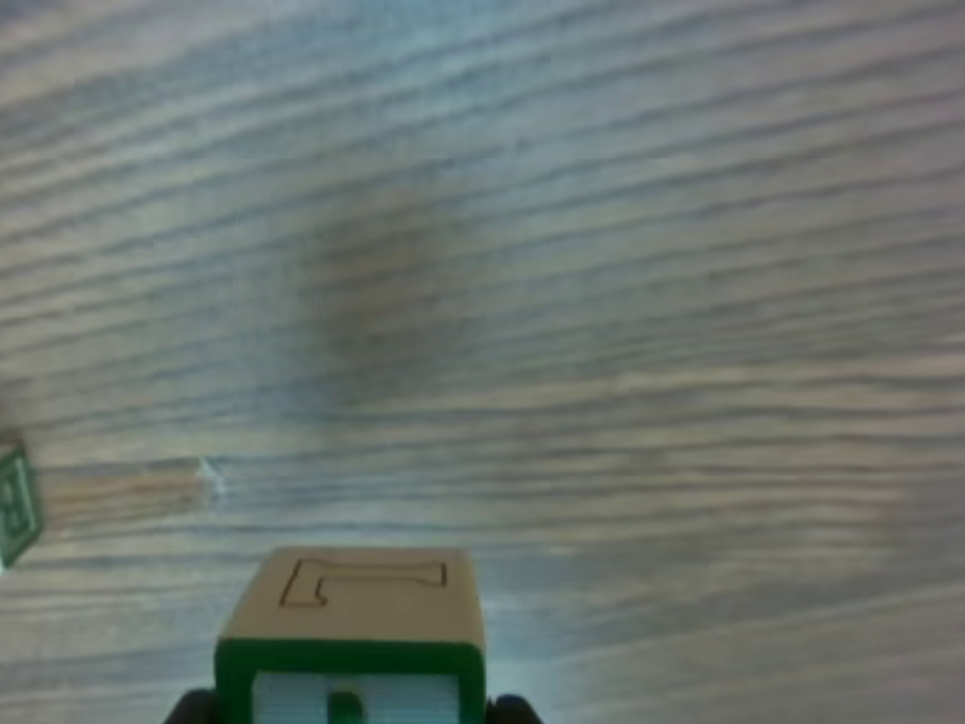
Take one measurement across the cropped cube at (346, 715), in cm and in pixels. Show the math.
Real size ≈ 2.6 cm
Endpoints: (222, 715), (482, 715)
Size in the image = 482 - 222 = 260 px
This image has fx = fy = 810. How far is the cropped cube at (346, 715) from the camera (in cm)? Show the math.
Distance from the camera = focal length * real size / size in the image = 810 * 2.6 / 260 = 8.1 cm
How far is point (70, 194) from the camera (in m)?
0.218
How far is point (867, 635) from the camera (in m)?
0.260
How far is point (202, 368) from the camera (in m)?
0.232
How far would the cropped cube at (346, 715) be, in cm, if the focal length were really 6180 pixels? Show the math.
Distance from the camera = focal length * real size / size in the image = 6180 * 2.6 / 260 = 61.8 cm
